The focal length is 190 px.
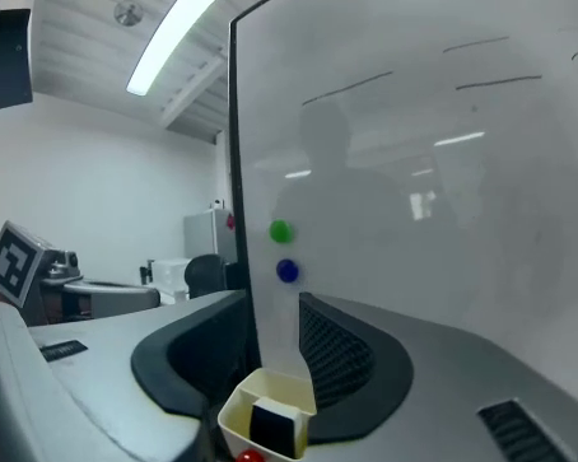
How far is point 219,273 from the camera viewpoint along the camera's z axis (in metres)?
0.78

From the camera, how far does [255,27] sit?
0.27 metres

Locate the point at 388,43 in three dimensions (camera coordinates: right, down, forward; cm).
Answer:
(14.0, -23.9, 16.6)

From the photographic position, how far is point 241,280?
286mm

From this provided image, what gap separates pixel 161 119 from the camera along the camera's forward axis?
202.3 cm

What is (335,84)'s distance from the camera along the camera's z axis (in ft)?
0.68

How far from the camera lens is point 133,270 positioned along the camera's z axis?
5.932ft

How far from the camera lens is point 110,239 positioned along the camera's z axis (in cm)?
162.2

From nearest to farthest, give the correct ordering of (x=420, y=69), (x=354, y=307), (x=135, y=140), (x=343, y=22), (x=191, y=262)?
(x=354, y=307), (x=420, y=69), (x=343, y=22), (x=191, y=262), (x=135, y=140)

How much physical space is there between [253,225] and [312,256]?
97 mm

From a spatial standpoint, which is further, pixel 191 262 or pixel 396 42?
pixel 191 262

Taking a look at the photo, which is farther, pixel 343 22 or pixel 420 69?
pixel 343 22

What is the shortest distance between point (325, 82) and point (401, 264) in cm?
24.8

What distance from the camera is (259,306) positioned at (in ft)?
0.91

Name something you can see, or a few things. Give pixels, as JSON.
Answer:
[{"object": "eraser", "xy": [274, 429]}, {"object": "box", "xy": [239, 411]}]

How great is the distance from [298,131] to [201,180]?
2.75 m

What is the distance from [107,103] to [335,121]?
2865mm

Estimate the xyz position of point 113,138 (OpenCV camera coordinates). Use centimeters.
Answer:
(-209.0, -101.8, 158.6)
